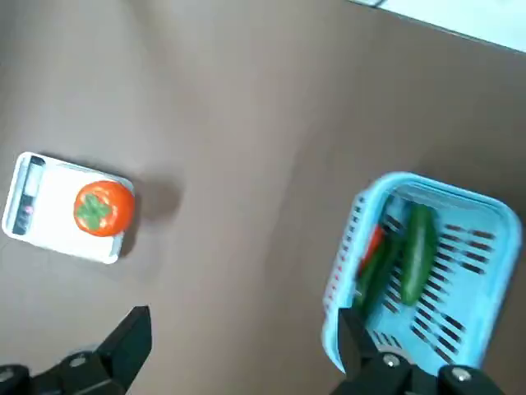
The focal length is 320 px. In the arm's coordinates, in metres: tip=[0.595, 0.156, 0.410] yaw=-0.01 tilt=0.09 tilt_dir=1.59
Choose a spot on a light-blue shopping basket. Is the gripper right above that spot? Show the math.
Light-blue shopping basket: at (430, 185)
Where the gripper would land: (260, 225)
Gap right in the picture ≈ 0.219 m
Gap up in the picture ≈ 0.065 m
Picture right, in the arm's axes = (cos(yaw), sin(yaw)) = (cos(-0.01), sin(-0.01)) = (1.000, -0.010)
Picture up, in the arm's axes = (-sin(yaw), cos(yaw)) = (0.010, 1.000)
Move = gap right * picture right + gap up * picture up = 0.219 * (1.000, -0.010) + 0.065 * (0.010, 1.000) = (0.220, 0.063) m
New position = tip + move = (0.595, 0.156) + (0.220, 0.063) = (0.815, 0.219) m
Length of the move = sqrt(0.220^2 + 0.063^2) = 0.229 m
Lined up (within 0.02 m)? 0.229 >= 0.02, so no
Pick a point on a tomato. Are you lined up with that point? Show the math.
Tomato: at (103, 209)
Where the gripper would land: (260, 225)
Gap right in the picture ≈ -0.223 m
Gap up in the picture ≈ 0.034 m
Picture right, in the arm's axes = (cos(yaw), sin(yaw)) = (cos(-0.01), sin(-0.01)) = (1.000, -0.010)
Picture up, in the arm's axes = (-sin(yaw), cos(yaw)) = (0.010, 1.000)
Move = gap right * picture right + gap up * picture up = -0.223 * (1.000, -0.010) + 0.034 * (0.010, 1.000) = (-0.223, 0.036) m
New position = tip + move = (0.595, 0.156) + (-0.223, 0.036) = (0.372, 0.192) m
Length of the move = sqrt((-0.223)^2 + 0.036^2) = 0.226 m
Lined up (within 0.02 m)? 0.226 >= 0.02, so no
